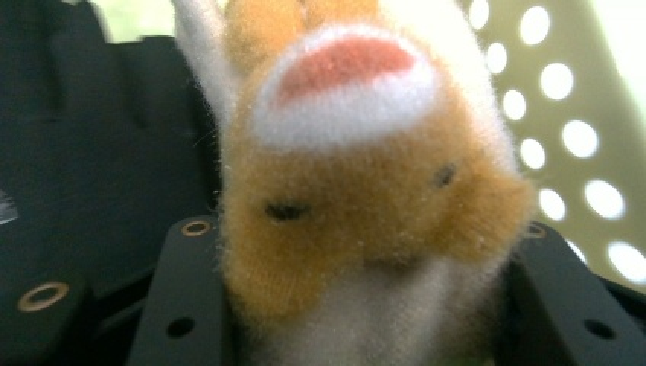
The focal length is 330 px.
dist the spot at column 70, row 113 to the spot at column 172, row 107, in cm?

3.3

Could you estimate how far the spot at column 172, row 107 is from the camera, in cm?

11.9

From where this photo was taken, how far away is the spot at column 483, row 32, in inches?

3.9

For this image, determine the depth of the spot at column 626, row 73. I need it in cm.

6.7

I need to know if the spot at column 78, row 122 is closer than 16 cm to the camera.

Yes

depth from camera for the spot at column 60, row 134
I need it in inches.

4.3

